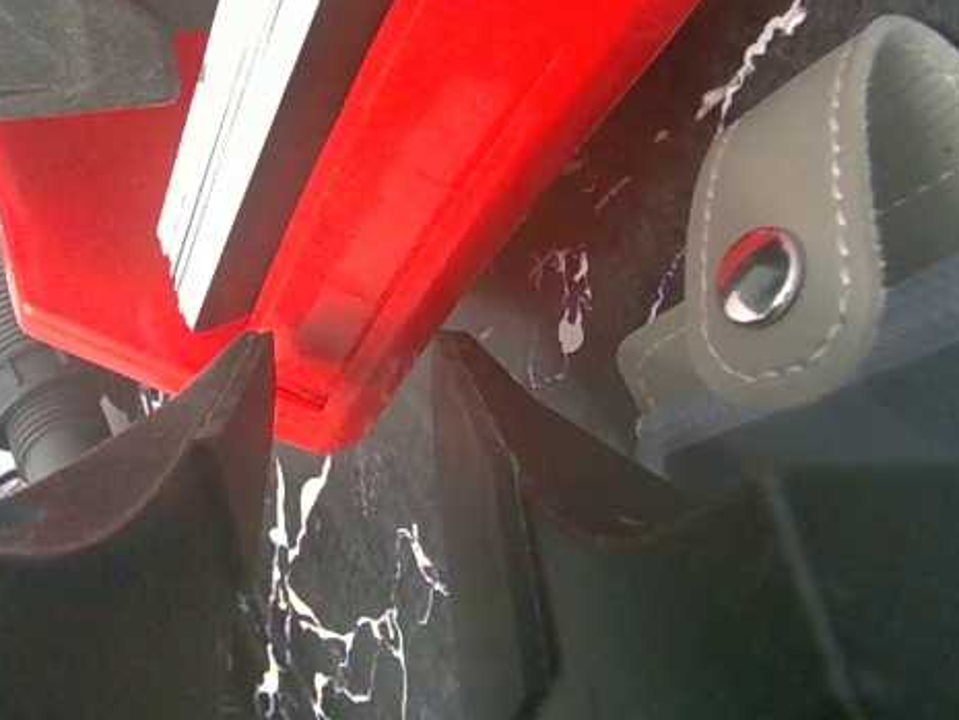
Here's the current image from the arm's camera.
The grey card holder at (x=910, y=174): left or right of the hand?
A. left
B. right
B
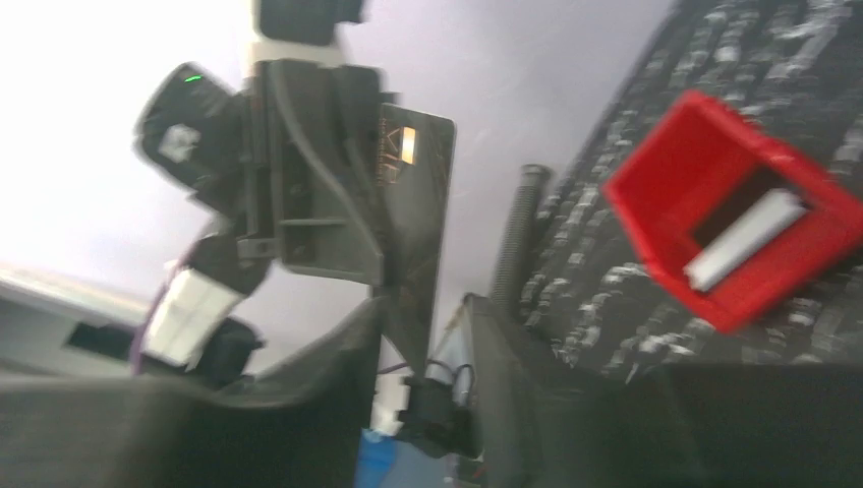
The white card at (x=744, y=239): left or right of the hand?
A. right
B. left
A
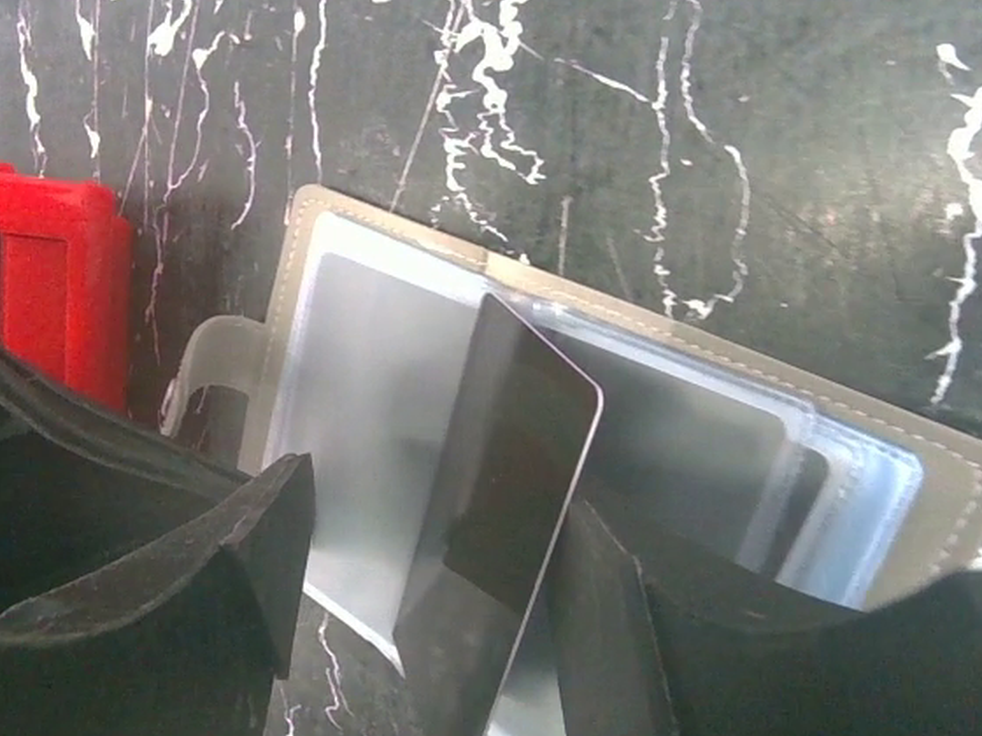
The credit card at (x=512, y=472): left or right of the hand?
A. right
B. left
A
